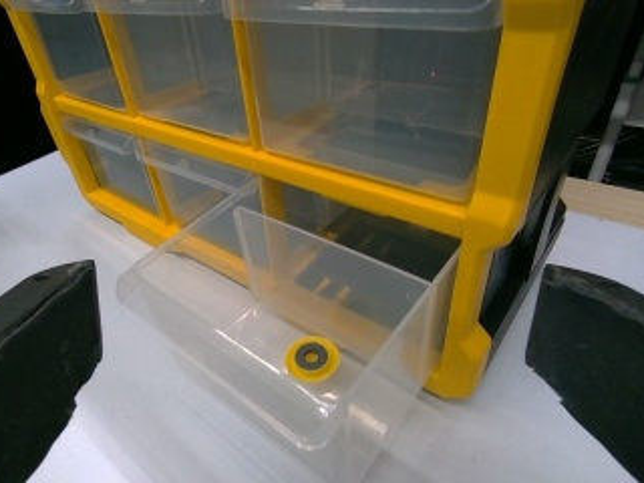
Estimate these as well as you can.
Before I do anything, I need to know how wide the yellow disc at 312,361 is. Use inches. 1.1
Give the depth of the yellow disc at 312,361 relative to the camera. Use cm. 23.9
